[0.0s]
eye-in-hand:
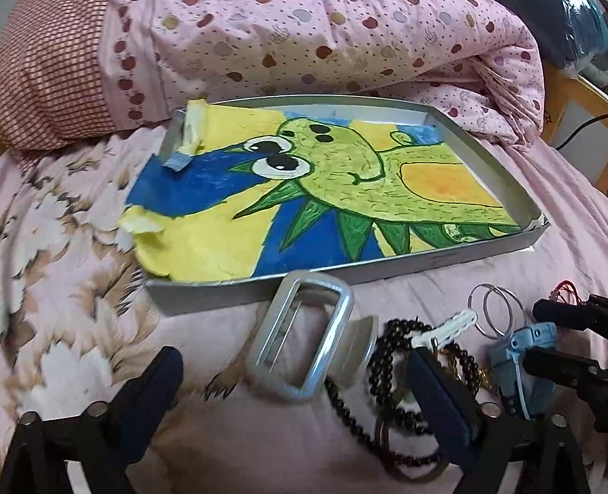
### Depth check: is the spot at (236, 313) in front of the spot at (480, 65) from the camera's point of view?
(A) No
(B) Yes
(B) Yes

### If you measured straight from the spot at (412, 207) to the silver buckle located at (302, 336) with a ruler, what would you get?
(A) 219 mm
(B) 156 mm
(B) 156 mm

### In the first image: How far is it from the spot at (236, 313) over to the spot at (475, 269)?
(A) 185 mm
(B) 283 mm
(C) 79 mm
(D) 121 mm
(A) 185 mm

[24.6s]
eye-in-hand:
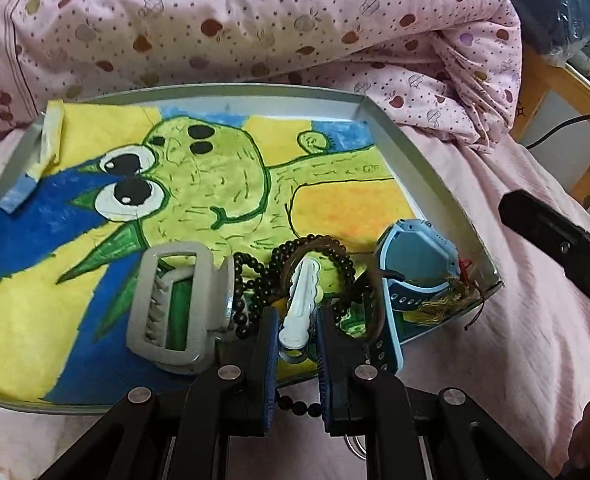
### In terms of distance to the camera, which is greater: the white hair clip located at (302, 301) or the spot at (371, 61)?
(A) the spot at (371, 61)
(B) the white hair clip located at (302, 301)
(A) the spot at (371, 61)

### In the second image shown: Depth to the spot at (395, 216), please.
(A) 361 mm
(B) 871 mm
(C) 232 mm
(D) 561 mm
(C) 232 mm

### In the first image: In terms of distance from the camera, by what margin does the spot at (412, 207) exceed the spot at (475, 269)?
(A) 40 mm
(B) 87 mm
(A) 40 mm

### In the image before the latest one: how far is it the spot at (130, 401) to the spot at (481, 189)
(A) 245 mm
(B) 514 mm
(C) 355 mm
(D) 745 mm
(C) 355 mm

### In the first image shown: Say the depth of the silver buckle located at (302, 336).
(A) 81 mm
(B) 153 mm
(B) 153 mm

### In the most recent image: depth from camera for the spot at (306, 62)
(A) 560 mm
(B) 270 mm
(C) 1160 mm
(B) 270 mm

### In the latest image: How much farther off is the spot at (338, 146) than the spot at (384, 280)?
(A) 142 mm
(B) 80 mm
(A) 142 mm

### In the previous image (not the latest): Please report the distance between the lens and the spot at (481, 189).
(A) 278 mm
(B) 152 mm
(A) 278 mm

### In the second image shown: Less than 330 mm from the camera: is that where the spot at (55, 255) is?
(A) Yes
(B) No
(A) Yes

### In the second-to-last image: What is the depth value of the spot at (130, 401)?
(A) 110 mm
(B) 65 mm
(B) 65 mm

